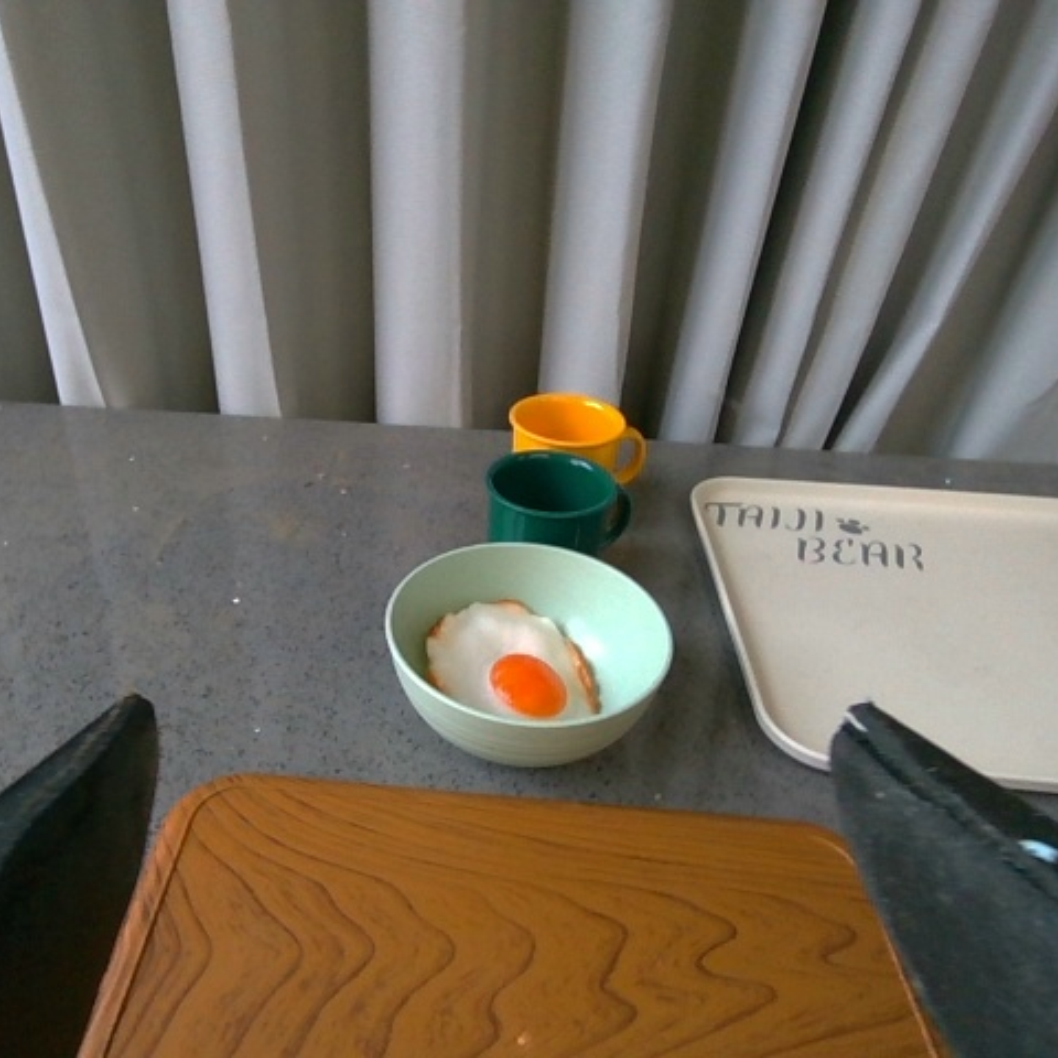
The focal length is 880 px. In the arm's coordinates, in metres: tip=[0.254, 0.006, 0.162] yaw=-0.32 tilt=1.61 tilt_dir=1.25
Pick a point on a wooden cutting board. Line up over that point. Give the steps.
Wooden cutting board: pixel (521, 929)
Going straight down, the gripper lands: below the image
Offset right in the image ~ 0.038 m
Offset up in the image ~ 0.135 m
Image right, in the arm's axes = (cos(yaw), sin(yaw)) = (cos(-0.32), sin(-0.32)) = (0.949, -0.315)
Image up, in the arm's axes = (-sin(yaw), cos(yaw)) = (0.315, 0.949)
Move = offset right * image right + offset up * image up = 0.038 * (0.949, -0.315) + 0.135 * (0.315, 0.949) = (0.079, 0.116) m
Target = tip + move = (0.254, 0.006) + (0.079, 0.116) = (0.333, 0.122) m
Length of the move = sqrt(0.079**2 + 0.116**2) = 0.140 m
Lined up already (within 0.02 m)? 0.140 >= 0.02, so no
